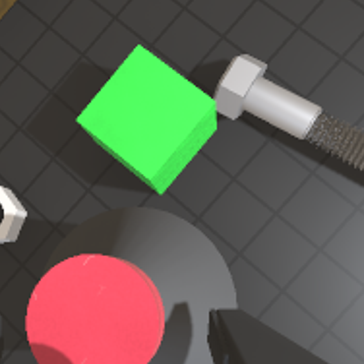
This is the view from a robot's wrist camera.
<question>Which lies at the greater depth: the block at (x=150, y=119) or point (x=159, y=0)?</question>
<answer>Point (x=159, y=0) is the farther one.</answer>
<question>The bottle at (x=119, y=310) is how far from the camera?</question>
<answer>The depth is 4.5 in.</answer>
<question>distance the bolt at (x=306, y=121) and the bottle at (x=119, y=310)</question>
<answer>They're about 8.0 in apart.</answer>
<question>Estimate the distance from the camera to the bolt at (x=306, y=121).</question>
<answer>Somewhere near 11.5 in.</answer>
<question>What is the distance between the camera and point (x=333, y=86)?</question>
<answer>12.6 in.</answer>
<question>If I'm looking through this camera, how far away is point (x=303, y=30)?</question>
<answer>Maybe 12.9 in.</answer>
